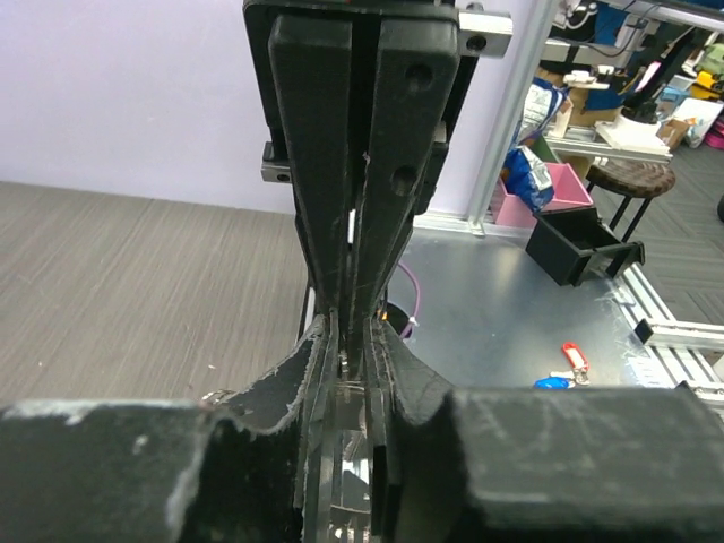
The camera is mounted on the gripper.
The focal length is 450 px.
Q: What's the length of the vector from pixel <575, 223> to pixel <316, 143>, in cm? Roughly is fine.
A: approx. 78 centimeters
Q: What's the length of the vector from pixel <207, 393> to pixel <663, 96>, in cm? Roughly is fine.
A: approx. 440 centimeters
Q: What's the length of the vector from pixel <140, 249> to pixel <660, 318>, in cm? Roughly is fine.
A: approx. 83 centimeters
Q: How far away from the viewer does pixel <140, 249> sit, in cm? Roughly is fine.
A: approx. 68 centimeters
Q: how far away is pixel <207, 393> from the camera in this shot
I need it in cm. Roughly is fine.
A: approx. 51 centimeters
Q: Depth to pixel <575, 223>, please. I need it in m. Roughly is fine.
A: approx. 0.80 meters
